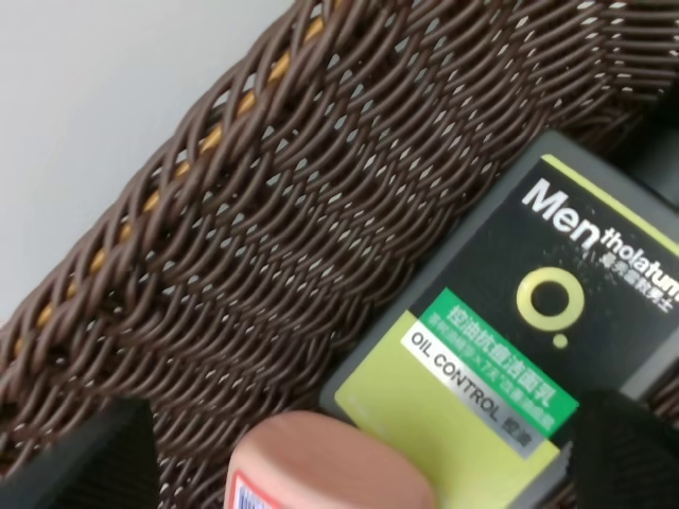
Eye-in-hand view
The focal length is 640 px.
The distance of the pink bottle near (330, 467) from the green bottle near (499, 351) is about 2 inches.
The real-world distance between the spot at pixel (57, 244) and the spot at pixel (447, 203) is approximately 5 inches.
The z-distance from the camera to the pink bottle near (330, 467) is 6 inches.
The spot at pixel (525, 334) lies at a distance from the spot at pixel (302, 375) of about 3 inches.
